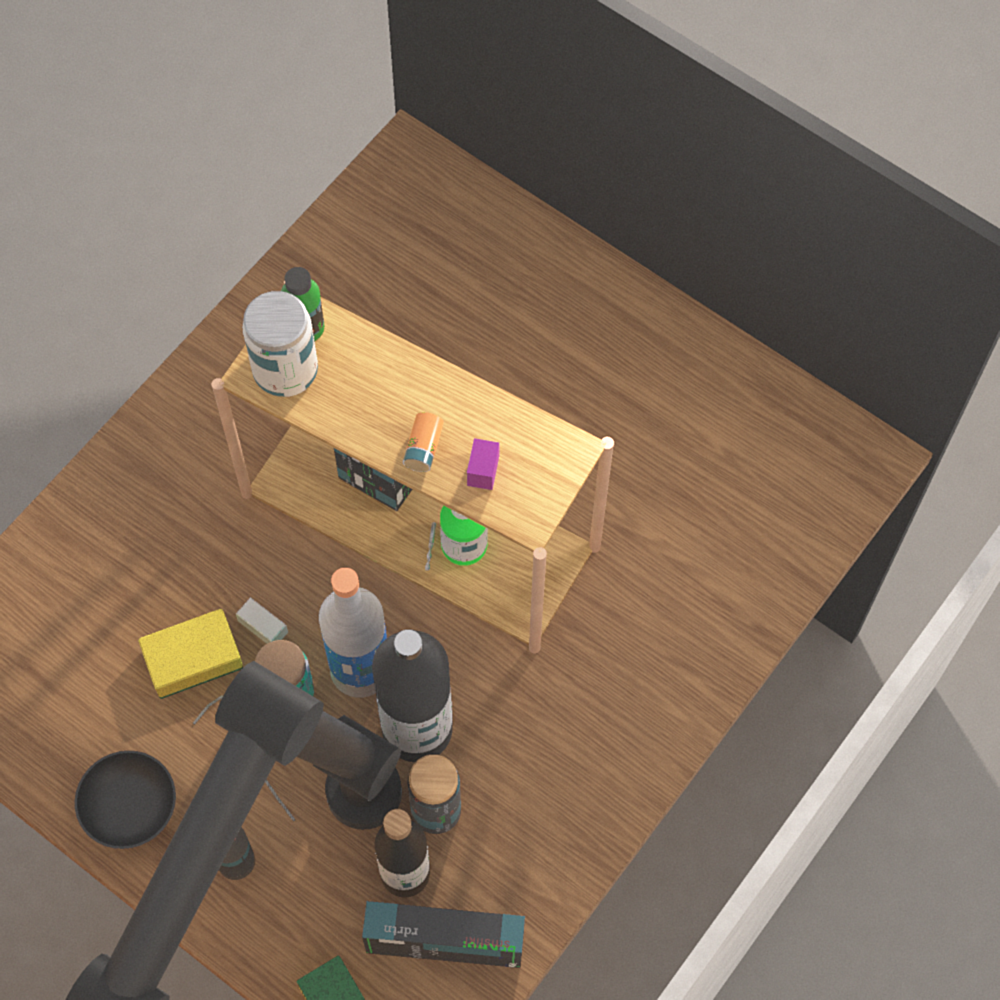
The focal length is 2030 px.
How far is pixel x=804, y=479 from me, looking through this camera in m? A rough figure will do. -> 2.7 meters
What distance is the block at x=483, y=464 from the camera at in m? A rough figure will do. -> 2.3 meters
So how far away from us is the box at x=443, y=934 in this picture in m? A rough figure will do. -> 2.3 meters
